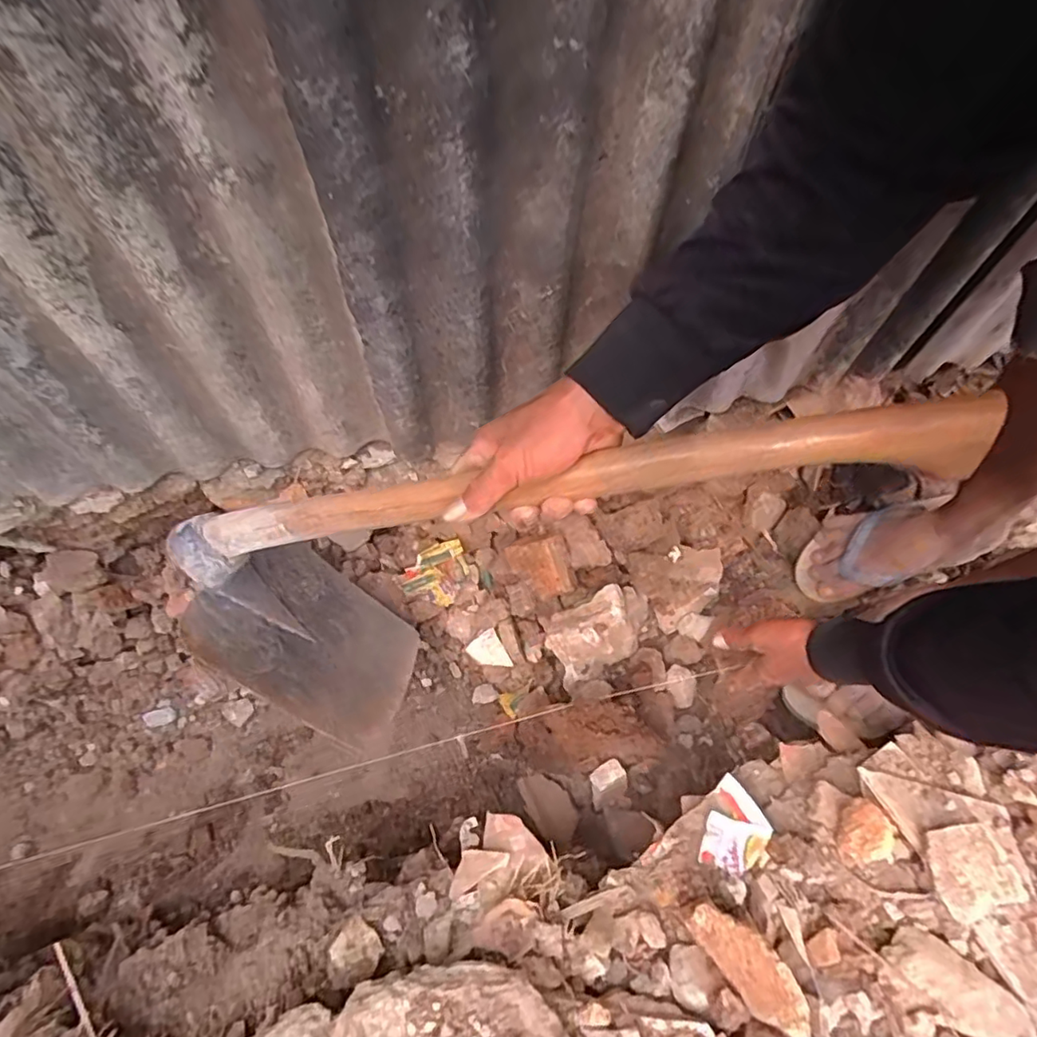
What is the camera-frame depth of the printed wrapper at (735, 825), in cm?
44.8
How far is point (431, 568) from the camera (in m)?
0.695
